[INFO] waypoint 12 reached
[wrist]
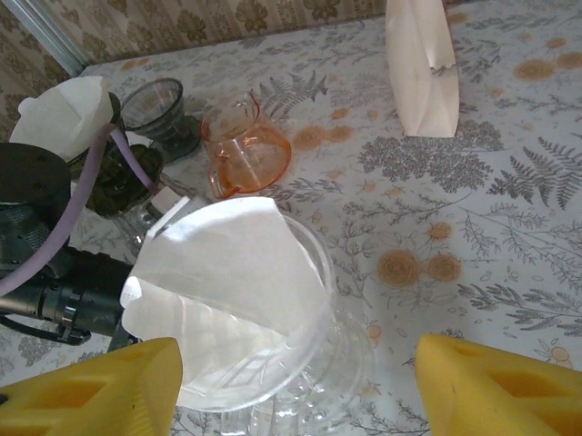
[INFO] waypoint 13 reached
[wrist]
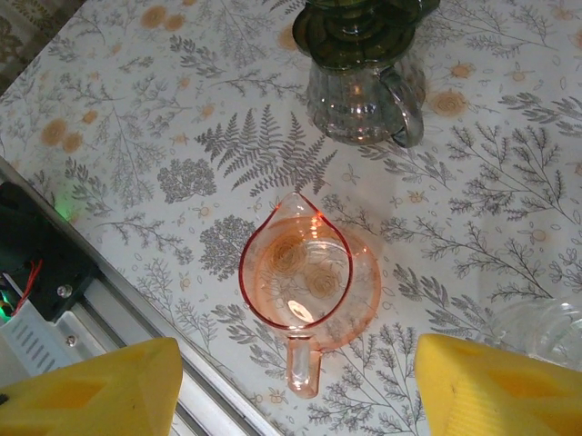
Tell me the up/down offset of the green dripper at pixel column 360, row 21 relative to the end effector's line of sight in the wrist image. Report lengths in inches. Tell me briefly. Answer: A correction of 3.6 inches up.
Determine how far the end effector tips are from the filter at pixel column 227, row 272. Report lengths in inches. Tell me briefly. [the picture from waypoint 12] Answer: 3.0 inches from the fingertips.
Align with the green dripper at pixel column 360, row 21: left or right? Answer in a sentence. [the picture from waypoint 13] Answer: For the green dripper at pixel column 360, row 21, it's right.
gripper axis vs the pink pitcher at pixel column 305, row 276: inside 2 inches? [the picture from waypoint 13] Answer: Nope.
